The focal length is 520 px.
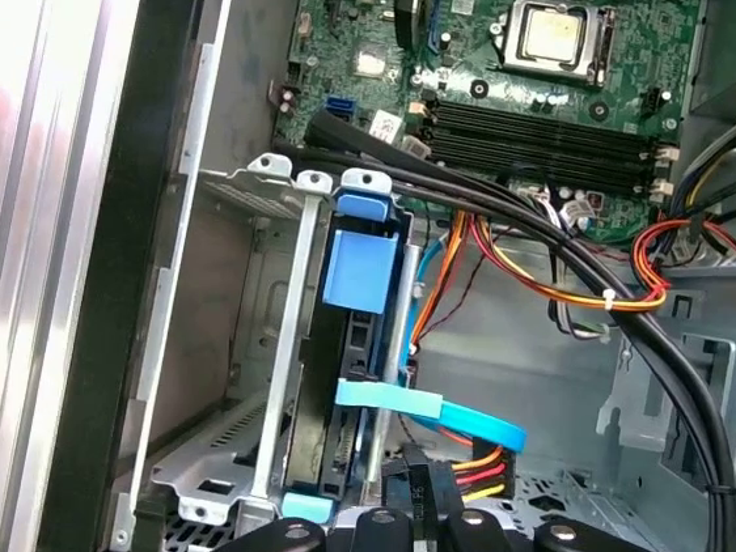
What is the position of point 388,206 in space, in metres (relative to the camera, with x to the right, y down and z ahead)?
(0.007, -0.024, 0.181)

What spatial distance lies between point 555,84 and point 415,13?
0.360ft

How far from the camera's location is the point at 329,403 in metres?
0.183

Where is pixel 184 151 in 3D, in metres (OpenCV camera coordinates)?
(-0.061, -0.041, 0.173)

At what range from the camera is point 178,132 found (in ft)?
0.564

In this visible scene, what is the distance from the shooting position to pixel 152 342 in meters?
0.172

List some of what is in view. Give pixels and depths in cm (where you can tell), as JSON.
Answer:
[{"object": "disk", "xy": [360, 271], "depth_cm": 17.9}, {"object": "blue data cable", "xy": [455, 416]}]

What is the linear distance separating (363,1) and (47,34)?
0.715 feet

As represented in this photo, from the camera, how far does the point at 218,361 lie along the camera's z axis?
0.300 metres

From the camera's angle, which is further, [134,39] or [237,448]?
[237,448]

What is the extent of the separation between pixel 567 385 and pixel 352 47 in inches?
10.02

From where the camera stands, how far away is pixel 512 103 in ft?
1.039

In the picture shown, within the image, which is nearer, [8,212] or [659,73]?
[659,73]

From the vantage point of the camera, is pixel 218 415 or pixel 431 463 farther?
pixel 218 415

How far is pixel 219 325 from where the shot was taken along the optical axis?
0.296 m

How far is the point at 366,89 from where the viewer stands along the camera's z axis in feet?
1.058

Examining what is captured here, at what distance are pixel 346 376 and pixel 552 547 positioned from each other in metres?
0.094

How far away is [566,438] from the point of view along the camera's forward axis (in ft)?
1.077
